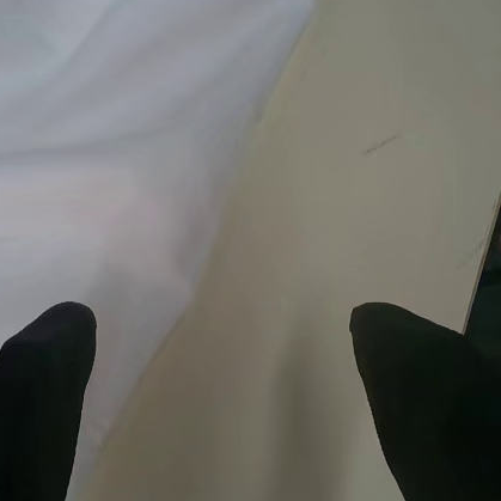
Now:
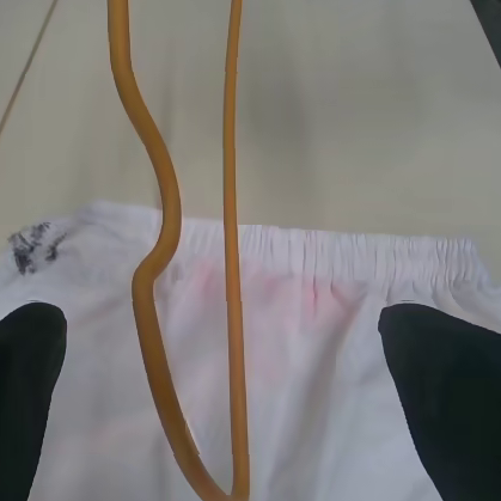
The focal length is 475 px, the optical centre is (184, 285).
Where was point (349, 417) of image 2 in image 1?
out of view
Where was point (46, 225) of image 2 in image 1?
out of view
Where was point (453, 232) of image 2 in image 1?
out of view
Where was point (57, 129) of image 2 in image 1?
out of view
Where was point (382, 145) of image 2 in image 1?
out of view
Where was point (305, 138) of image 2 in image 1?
out of view
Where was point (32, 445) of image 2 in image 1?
on the gripper
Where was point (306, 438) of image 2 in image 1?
out of view
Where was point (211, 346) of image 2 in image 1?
out of view
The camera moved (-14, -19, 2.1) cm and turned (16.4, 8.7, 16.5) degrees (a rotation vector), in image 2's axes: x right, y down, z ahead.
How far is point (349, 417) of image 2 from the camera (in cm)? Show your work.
Same point in image 1: out of view, so can't triangulate
Estimated depth: about 20.6 cm
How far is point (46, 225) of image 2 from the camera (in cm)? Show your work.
Same point in image 1: out of view, so can't triangulate
Estimated depth: about 25.3 cm
